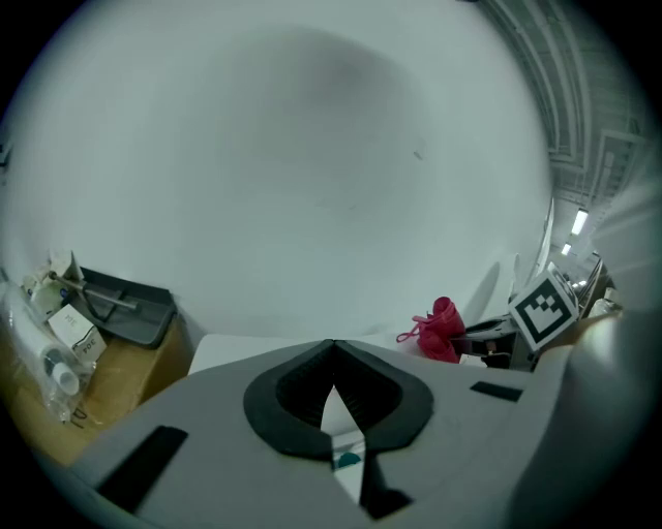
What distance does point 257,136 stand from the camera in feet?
0.553

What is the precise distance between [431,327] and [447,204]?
0.920ft

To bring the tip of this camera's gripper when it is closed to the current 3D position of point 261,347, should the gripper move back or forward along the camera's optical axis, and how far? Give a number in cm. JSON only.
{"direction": "forward", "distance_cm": 6.0}

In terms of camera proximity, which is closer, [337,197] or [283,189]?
[283,189]

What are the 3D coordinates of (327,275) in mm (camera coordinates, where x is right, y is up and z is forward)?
(-8, -22, 282)

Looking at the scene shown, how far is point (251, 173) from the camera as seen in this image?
0.613 feet

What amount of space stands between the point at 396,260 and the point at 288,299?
233mm

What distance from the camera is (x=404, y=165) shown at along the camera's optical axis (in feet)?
0.798

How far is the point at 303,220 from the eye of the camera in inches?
9.21

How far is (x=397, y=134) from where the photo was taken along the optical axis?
0.217m

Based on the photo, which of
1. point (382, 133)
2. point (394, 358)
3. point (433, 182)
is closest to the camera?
point (394, 358)

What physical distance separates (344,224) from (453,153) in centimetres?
31.8

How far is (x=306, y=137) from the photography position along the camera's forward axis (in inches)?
7.40

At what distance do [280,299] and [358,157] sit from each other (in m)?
0.275

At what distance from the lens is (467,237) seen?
36.9 cm

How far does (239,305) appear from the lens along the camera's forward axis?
0.255 metres

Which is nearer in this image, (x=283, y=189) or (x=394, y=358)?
(x=394, y=358)

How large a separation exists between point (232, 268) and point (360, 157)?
0.892ft

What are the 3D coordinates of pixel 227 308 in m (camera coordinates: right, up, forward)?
(-0.192, -0.083, 0.250)

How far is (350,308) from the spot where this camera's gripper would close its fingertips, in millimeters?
226

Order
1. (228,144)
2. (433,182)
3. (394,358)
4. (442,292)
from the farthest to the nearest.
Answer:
1. (442,292)
2. (433,182)
3. (228,144)
4. (394,358)

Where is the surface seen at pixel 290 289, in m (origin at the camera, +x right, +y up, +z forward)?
(-0.074, -0.048, 0.272)

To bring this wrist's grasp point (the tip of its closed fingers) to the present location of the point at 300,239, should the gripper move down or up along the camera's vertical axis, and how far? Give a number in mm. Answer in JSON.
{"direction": "up", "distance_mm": 92}

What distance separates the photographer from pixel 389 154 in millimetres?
228

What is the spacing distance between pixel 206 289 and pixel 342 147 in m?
0.324

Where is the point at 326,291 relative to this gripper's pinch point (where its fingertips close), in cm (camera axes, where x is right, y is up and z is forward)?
(-1.8, -0.2, 18.5)

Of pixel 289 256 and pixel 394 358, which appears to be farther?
pixel 289 256
